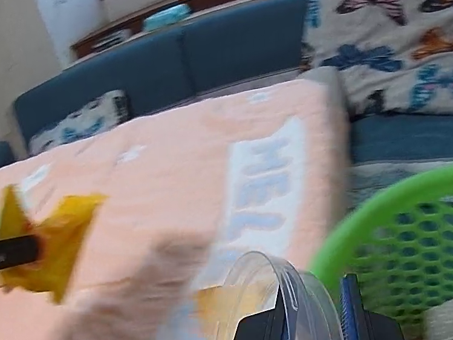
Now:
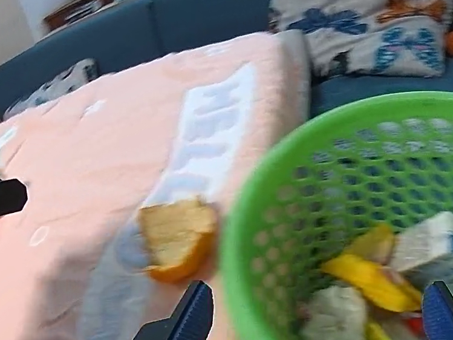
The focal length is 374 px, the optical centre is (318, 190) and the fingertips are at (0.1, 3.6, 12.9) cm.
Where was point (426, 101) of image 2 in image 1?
out of view
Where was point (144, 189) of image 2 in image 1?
[195, 261]
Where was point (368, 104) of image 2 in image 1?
[431, 177]
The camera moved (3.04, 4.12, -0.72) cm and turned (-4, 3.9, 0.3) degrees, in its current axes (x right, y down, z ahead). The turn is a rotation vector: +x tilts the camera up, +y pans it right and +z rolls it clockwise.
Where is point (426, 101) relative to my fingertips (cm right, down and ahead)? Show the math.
Match in image 1: out of view, so can't triangulate
Estimated depth ≈ 30.6 cm
Right of the camera ≈ 9.3 cm
Down from the camera ≈ -7.6 cm
Offset = (right, down, depth) - fingertips = (9.3, -7.6, 30.6) - (0.1, 3.6, 12.9) = (9.2, -11.2, 17.7) cm
If I closed now, would that point be between the fingertips? no
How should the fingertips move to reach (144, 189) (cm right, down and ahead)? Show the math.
Match in image 1: (195, 261)
Lens distortion: too large to triangulate
Estimated depth ≈ 31.1 cm
Right of the camera ≈ -15.7 cm
Down from the camera ≈ -0.1 cm
Offset = (right, down, depth) - fingertips = (-15.7, -0.1, 31.1) - (0.1, 3.6, 12.9) = (-15.8, -3.7, 18.2) cm
If I closed now, would that point be between the fingertips? no
